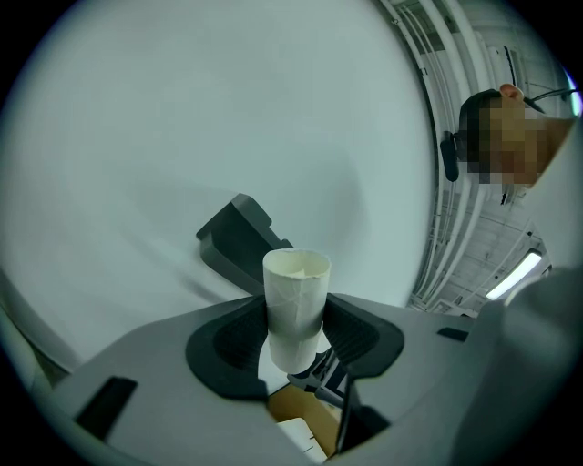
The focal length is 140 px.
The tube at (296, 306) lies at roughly 2.9 inches from the camera.
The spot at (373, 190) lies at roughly 15.4 inches from the camera.
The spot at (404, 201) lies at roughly 22.5 inches from the camera.
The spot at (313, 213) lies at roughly 11.6 inches from the camera.
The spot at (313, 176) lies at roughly 10.4 inches from the camera.
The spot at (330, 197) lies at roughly 12.0 inches from the camera.
